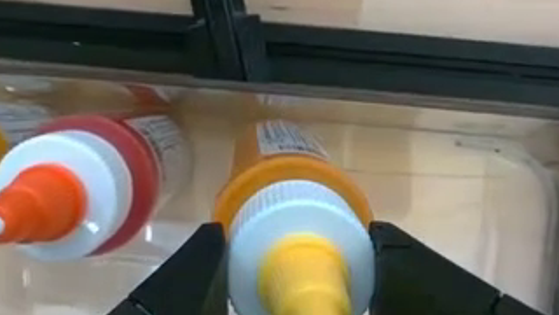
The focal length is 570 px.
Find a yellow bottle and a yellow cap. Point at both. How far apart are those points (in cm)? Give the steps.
Yellow bottle: pixel (294, 214), depth ≈ 9.8 cm
Yellow cap: pixel (304, 275), depth ≈ 8.9 cm
Difference across the image ≈ 0.9 cm
Depth difference = 9.8 − 8.9 = 0.9 cm
Distance = √(difference across the image² + depth difference²) = √(0.9² + 0.9²) = 1.3 cm
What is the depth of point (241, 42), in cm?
18.2
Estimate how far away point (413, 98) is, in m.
0.203
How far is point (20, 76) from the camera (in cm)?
21.1
